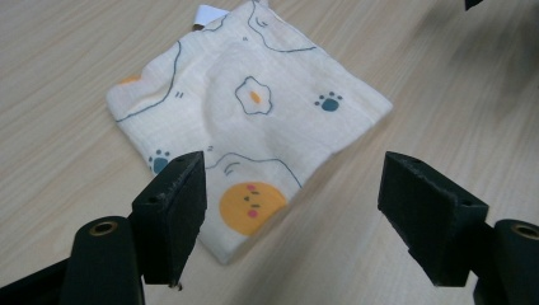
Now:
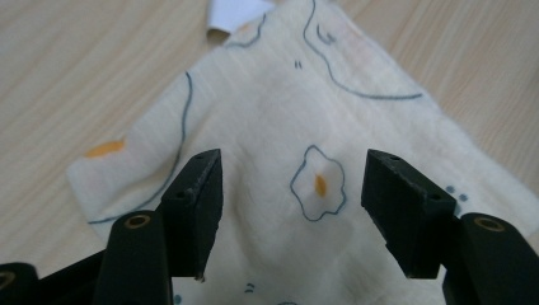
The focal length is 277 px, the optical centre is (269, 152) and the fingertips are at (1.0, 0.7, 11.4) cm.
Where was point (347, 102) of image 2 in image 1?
[274, 56]
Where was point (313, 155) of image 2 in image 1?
[251, 81]
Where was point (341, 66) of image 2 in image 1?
[270, 38]
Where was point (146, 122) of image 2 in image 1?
[154, 63]
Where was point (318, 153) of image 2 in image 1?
[254, 81]
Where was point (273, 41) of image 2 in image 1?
[230, 27]
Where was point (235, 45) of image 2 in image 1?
[208, 30]
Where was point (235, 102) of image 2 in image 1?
[206, 56]
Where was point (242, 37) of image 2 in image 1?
[212, 26]
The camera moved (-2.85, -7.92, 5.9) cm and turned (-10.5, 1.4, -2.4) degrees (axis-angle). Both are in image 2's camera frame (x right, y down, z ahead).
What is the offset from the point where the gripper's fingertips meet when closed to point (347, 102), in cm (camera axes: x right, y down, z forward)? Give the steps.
Match in image 1: (274, 56)
Lens distortion: small
With the camera's turn undone = (274, 56) rotated by (10.5, -1.4, 2.4) degrees = (273, -5)
Disparity in y = -5 - 102 = -107 px
Pixels from centre = -5 - 152 = -157 px
Depth = (focal length × move down - pixels from centre × move ahead) / disparity = (277 × (-7.92) - (-157) × 5.9) / (-107) = (-2193.84 - (-926.3)) / (-107) = -1267.54 / (-107) = 11.8 cm
Right of the camera = (x - centre x) × depth / focal length = (347 - 269) × 11.8 / 277 = 3.3 cm
Down from the camera = (y - centre y) × depth / focal length = (102 - 152) × 11.8 / 277 = -2.1 cm
From the fingertips = (right, down, depth) - fingertips = (3.3, -2.1, 11.8) - (1.0, 0.7, 11.4) = (2.3, -2.8, 0.4) cm
If I closed now, would that point be between the fingertips? no
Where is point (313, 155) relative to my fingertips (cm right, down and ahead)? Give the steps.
Match in image 1: (251, 81)
Lens distortion: small
With the camera's turn undone = (251, 81) rotated by (10.5, -1.4, 2.4) degrees = (247, 22)
Disparity in y = 22 - 155 = -133 px
Pixels from centre = 22 - 152 = -130 px
Depth = (focal length × move down - pixels from centre × move ahead) / disparity = (277 × (-7.92) - (-130) × 5.9) / (-133) = (-2193.84 - (-767)) / (-133) = -1426.84 / (-133) = 10.7 cm
Right of the camera = (x - centre x) × depth / focal length = (313 - 269) × 10.7 / 277 = 1.7 cm
Down from the camera = (y - centre y) × depth / focal length = (155 - 152) × 10.7 / 277 = 0.1 cm
From the fingertips = (right, down, depth) - fingertips = (1.7, 0.1, 10.7) - (1.0, 0.7, 11.4) = (0.7, -0.6, -0.7) cm
If I closed now, would that point be between the fingertips? yes
